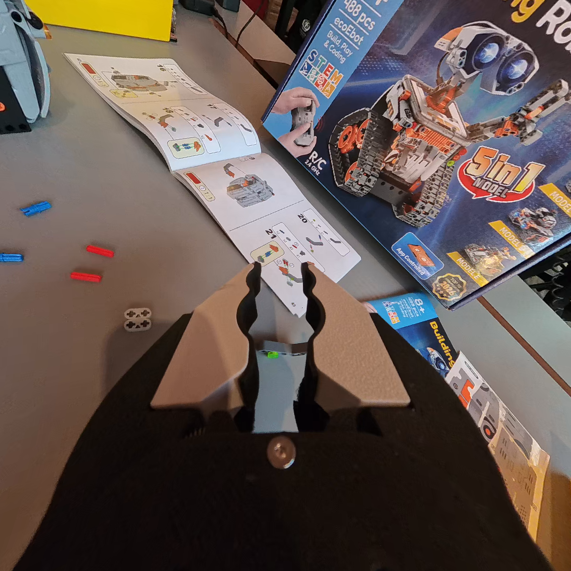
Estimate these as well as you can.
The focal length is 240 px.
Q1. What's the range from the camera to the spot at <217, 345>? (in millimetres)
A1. Roughly 80 mm

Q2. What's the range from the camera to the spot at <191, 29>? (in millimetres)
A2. Roughly 391 mm

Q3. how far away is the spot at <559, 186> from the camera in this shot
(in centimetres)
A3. Roughly 20.5 cm

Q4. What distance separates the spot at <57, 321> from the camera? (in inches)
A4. Roughly 5.7 in

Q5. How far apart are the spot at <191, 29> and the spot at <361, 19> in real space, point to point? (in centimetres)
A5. Roughly 32.2 cm

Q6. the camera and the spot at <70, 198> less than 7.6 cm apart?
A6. Nope

